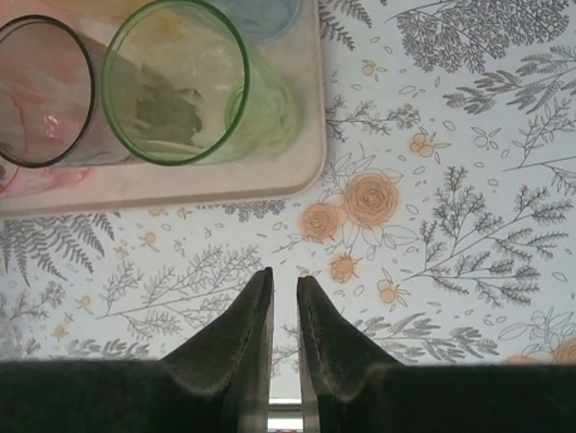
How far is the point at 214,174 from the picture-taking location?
0.393 meters

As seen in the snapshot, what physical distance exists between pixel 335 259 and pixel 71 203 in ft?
0.784

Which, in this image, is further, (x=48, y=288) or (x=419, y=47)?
(x=48, y=288)

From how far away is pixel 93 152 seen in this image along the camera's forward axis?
28.2 cm

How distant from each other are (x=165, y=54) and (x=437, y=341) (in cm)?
26.2

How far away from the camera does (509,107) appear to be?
331mm

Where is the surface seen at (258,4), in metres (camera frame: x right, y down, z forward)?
(-0.018, -0.129, 0.301)

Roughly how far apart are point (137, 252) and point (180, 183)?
7.3cm

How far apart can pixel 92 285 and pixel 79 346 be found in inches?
2.33

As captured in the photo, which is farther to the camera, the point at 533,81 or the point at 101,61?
the point at 533,81

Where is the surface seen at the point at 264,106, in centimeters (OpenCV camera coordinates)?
(-1.2, -5.8, 26.4)

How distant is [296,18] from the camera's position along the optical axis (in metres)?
0.366

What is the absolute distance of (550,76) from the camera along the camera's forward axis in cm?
32.3

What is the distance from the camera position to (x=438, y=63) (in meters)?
0.344

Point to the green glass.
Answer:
(176, 78)

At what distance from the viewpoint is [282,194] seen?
37.8cm

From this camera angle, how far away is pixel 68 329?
0.446 m

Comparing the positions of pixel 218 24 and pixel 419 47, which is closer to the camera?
pixel 218 24
